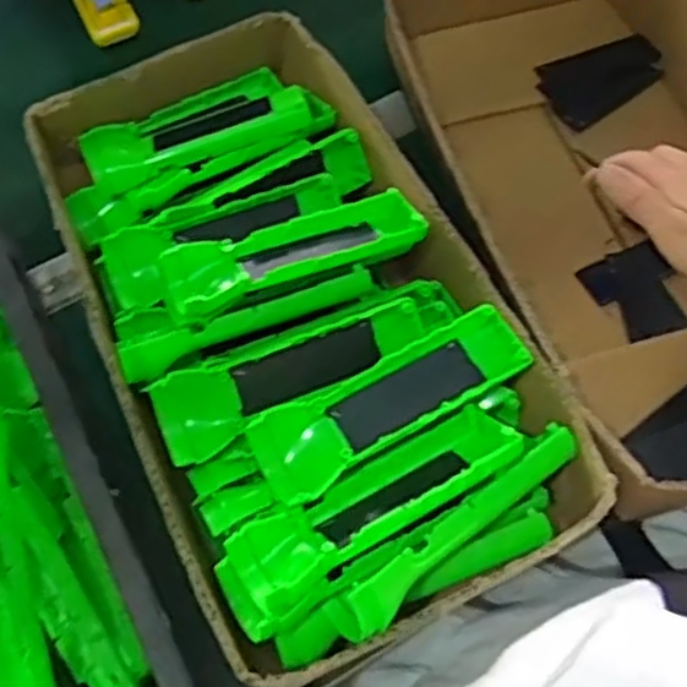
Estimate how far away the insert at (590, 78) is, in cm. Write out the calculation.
Edge pixels: (547, 106), (650, 42)
Actual span ≈ 9.6 cm
Apparent span = √((650 - 547)² + (106 - 42)²) = 121 px
Focal length ≈ 850 px
Depth = focal length × actual span / apparent span = 850 × 9.6 / 121 = 67.4 cm
